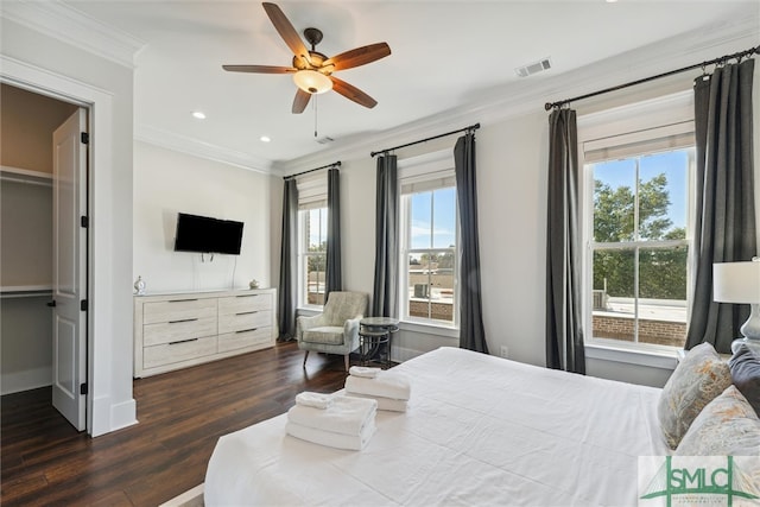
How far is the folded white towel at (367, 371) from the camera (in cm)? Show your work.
Endpoints: (348, 371), (380, 373)
Actual size: about 16.6 cm
Size in the image = sqrt((380 - 348)^2 + (373 - 371)^2) = 32 px
Focal length: about 330 px
Distance = focal length * actual size / size in the image = 330 * 16.6 / 32 = 171.2 cm
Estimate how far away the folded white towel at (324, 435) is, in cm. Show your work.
Endpoints: (286, 432), (372, 434)
Actual size: about 33.8 cm
Size in the image = sqrt((372 - 286)^2 + (434 - 432)^2) = 86 px
Distance = focal length * actual size / size in the image = 330 * 33.8 / 86 = 129.7 cm
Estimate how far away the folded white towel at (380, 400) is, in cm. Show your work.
Endpoints: (346, 395), (408, 403)
Actual size: about 30.1 cm
Size in the image = sqrt((408 - 346)^2 + (403 - 395)^2) = 63 px
Distance = focal length * actual size / size in the image = 330 * 30.1 / 63 = 157.7 cm
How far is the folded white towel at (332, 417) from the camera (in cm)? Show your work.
Endpoints: (290, 408), (372, 418)
Actual size: about 33.6 cm
Size in the image = sqrt((372 - 290)^2 + (418 - 408)^2) = 83 px
Distance = focal length * actual size / size in the image = 330 * 33.6 / 83 = 133.6 cm
